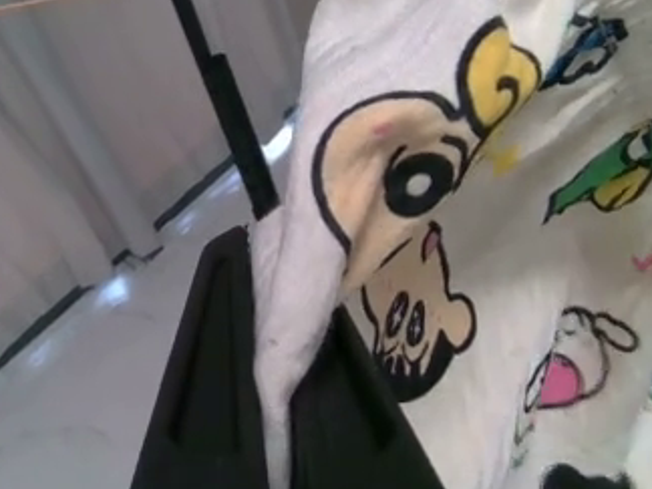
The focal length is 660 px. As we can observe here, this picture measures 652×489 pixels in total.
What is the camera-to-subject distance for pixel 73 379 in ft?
4.767

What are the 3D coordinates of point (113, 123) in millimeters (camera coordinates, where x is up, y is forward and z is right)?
(303, 1572, -530)

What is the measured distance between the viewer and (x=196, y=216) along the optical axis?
1773 mm

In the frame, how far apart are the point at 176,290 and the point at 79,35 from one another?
2.125 ft

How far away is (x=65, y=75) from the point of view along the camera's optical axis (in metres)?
1.427

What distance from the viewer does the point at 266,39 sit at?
182.4 centimetres

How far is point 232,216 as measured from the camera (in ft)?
5.741

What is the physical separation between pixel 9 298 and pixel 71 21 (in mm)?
687

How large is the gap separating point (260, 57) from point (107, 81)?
47.4cm

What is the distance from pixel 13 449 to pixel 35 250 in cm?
48.7

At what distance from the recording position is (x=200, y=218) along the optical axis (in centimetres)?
176.5

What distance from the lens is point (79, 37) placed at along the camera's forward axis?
4.688 ft

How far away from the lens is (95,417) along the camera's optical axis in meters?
1.364

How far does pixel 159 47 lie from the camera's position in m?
1.609

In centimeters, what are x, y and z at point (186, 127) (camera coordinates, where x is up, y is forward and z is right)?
(31.9, 175.7, -38.5)

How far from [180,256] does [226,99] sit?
0.936 m

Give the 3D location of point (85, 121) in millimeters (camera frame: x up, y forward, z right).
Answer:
(288, 1455, -560)

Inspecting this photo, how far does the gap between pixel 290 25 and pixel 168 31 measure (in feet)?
1.241
